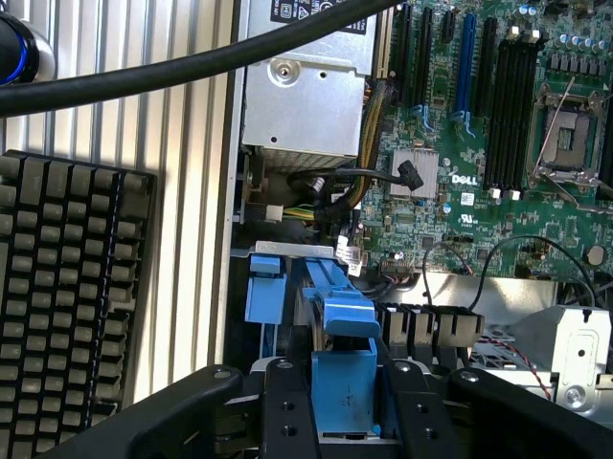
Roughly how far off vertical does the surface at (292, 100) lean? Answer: Approximately 89°
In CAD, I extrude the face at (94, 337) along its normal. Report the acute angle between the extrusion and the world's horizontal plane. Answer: Approximately 83°
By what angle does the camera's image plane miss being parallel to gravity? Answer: Approximately 83°
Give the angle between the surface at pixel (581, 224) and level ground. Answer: Approximately 2°
